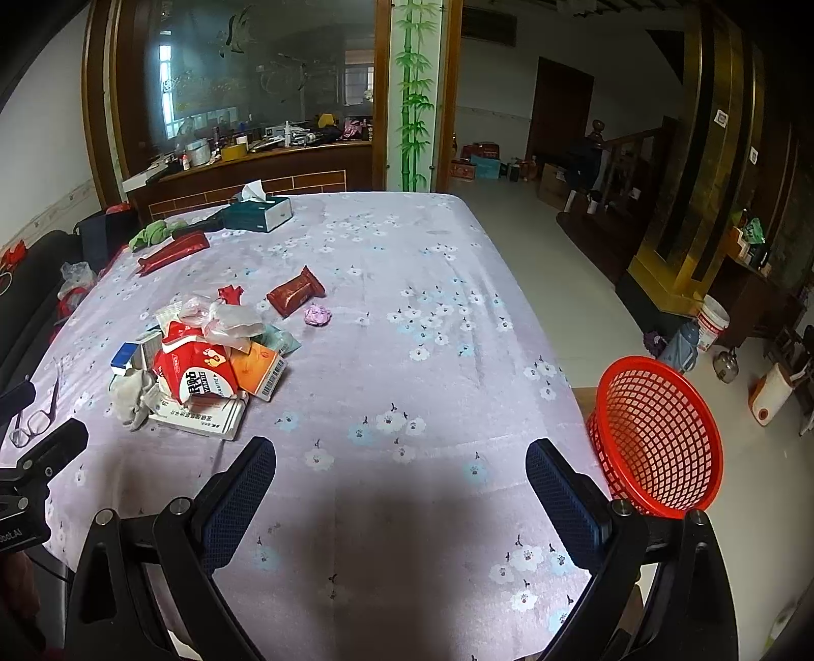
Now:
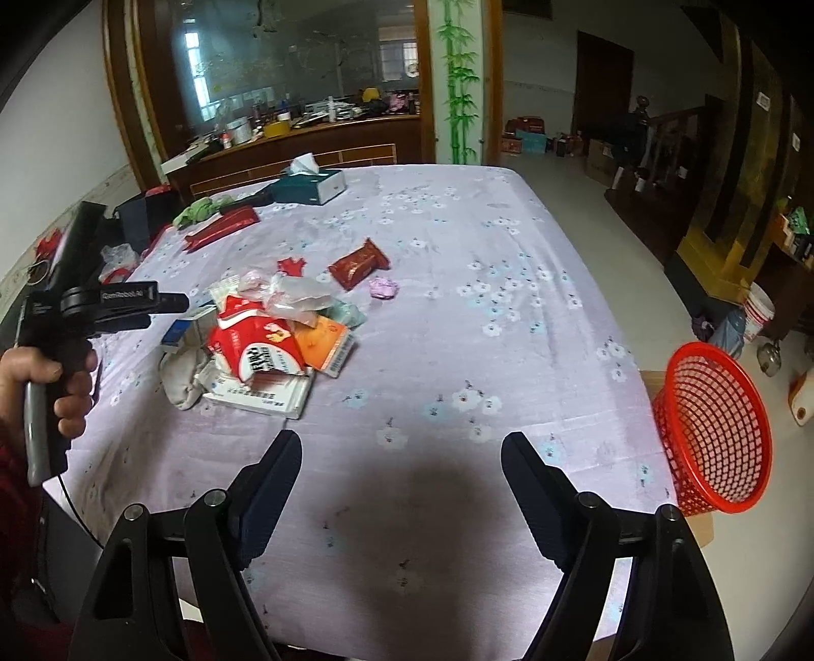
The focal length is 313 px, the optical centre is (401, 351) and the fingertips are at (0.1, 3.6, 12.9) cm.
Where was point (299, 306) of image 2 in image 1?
[233, 333]
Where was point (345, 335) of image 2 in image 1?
[276, 361]
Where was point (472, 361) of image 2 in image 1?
[399, 385]
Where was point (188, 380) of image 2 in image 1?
[135, 401]
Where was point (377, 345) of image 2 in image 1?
[309, 370]
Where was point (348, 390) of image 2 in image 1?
[280, 413]
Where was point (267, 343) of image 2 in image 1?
[205, 368]
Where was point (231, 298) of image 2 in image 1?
[174, 324]
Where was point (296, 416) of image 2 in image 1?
[231, 437]
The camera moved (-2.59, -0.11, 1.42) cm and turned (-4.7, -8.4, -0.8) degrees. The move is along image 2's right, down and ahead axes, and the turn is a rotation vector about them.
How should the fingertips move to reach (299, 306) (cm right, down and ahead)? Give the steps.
Match in image 1: (233, 333)
Lens distortion: too large to triangulate
Depth ≈ 26.0 cm
Right of the camera ≈ -8.8 cm
Down from the camera ≈ -3.8 cm
From the fingertips = (right, down, depth) − fingertips = (-8.8, -3.8, 26.0) − (0.1, 3.6, 12.9) = (-8.9, -7.4, 13.1) cm
Between the fingers? no
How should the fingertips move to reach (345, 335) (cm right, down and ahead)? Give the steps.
Match in image 1: (276, 361)
Lens distortion: too large to triangulate
Depth ≈ 27.9 cm
Right of the camera = (x − centre x) × depth ÷ focal length = (345 − 401) × 27.9 ÷ 313 = -5.0 cm
Down from the camera = (y − centre y) × depth ÷ focal length = (335 − 351) × 27.9 ÷ 313 = -1.4 cm
From the fingertips = (right, down, depth) − fingertips = (-5.0, -1.4, 27.9) − (0.1, 3.6, 12.9) = (-5.1, -5.0, 15.0) cm
Between the fingers? no
